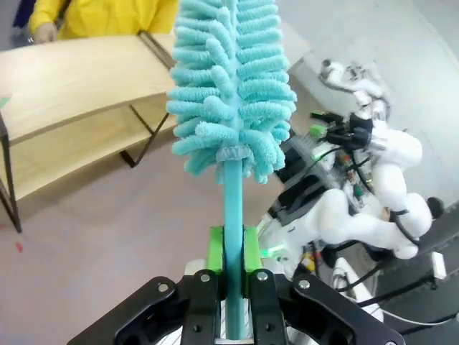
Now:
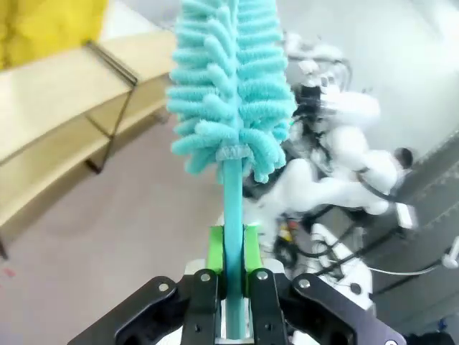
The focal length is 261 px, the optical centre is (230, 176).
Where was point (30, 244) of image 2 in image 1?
[47, 224]
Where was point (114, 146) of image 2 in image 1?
[154, 143]
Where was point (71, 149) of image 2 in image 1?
[110, 136]
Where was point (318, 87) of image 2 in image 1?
[370, 120]
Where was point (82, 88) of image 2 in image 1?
[134, 75]
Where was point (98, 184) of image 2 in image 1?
[130, 178]
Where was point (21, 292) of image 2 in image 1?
[27, 270]
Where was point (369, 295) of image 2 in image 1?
hidden
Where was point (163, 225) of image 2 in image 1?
[190, 232]
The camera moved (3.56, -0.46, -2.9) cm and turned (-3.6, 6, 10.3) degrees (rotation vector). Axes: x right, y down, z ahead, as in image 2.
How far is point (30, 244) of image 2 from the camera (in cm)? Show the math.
In image 1: (47, 224)
Lens distortion: too large to triangulate
Depth by eye ≈ 50.6 cm
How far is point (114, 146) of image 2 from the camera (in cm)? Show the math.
In image 1: (154, 143)
Lens distortion: too large to triangulate
Depth by eye ≈ 85.2 cm
